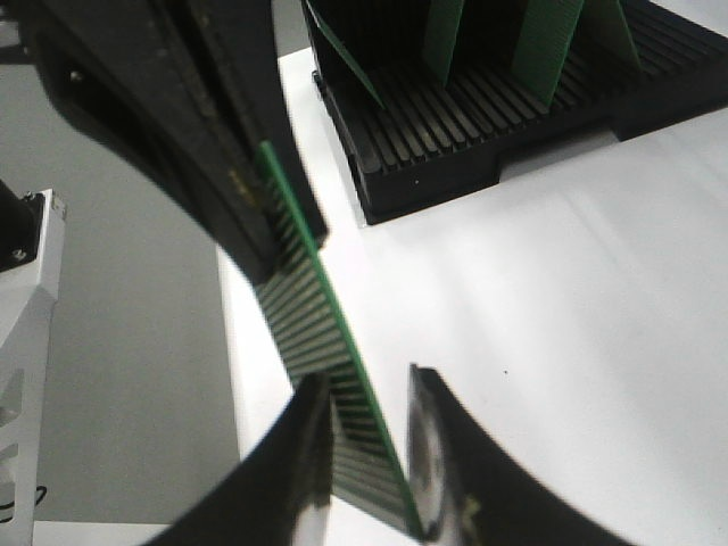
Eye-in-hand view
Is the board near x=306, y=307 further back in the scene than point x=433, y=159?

no

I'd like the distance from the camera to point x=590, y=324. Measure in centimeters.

29.9 cm

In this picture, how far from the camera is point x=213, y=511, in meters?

0.069 m

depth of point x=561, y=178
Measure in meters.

0.371 m

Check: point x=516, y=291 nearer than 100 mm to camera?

no

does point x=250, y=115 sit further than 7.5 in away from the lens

no

